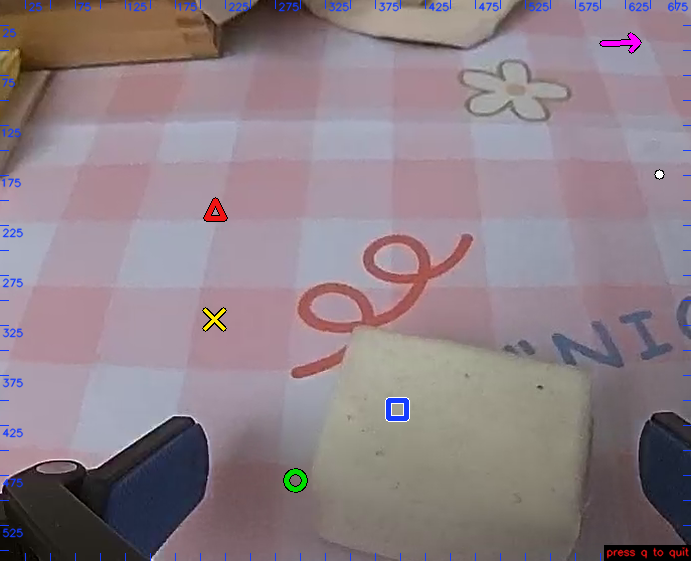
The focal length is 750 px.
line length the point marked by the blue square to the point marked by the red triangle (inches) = 4
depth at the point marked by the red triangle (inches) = 9
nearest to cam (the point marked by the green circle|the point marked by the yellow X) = point marked by the green circle
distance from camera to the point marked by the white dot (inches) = 9
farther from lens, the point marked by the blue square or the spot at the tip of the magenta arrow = spot at the tip of the magenta arrow
